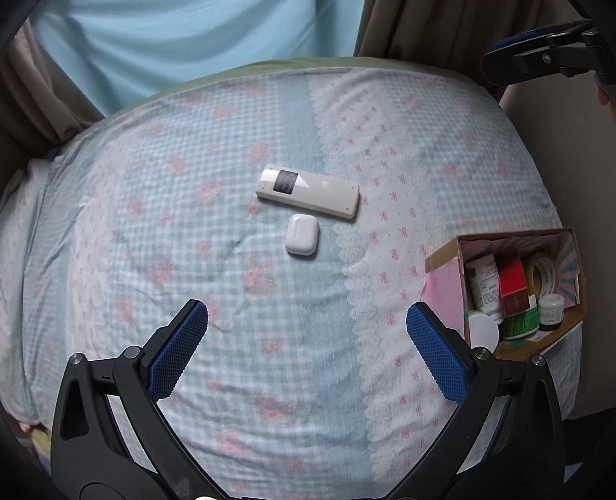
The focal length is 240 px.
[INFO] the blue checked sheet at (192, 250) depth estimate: 33.6 cm
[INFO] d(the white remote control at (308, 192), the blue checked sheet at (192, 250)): 19.9 cm
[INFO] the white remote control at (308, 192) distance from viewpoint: 34.8 cm
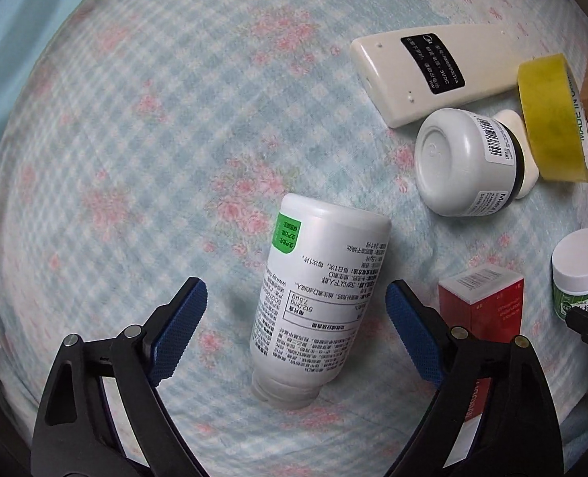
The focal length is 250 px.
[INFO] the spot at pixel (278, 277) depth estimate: 9.6 cm
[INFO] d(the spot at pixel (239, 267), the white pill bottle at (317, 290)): 4.8 cm
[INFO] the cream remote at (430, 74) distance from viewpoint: 9.3 cm
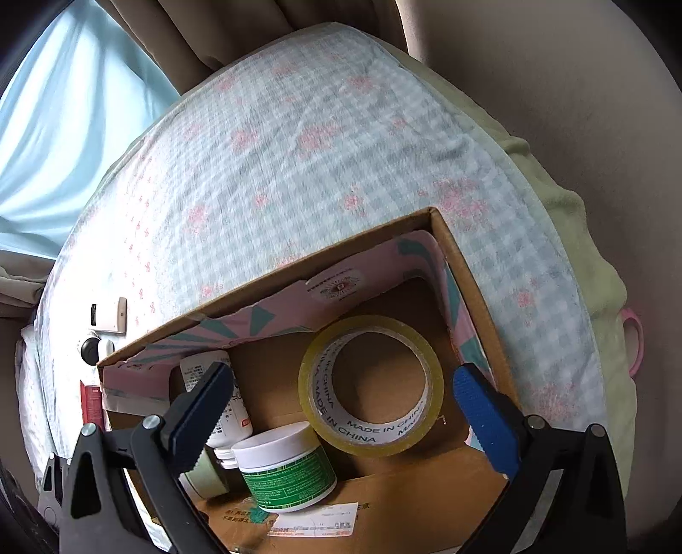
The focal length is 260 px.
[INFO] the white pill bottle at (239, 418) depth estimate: 19.3 cm
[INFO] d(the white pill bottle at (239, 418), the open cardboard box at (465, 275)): 20.4 cm
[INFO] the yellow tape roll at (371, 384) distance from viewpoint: 19.3 cm
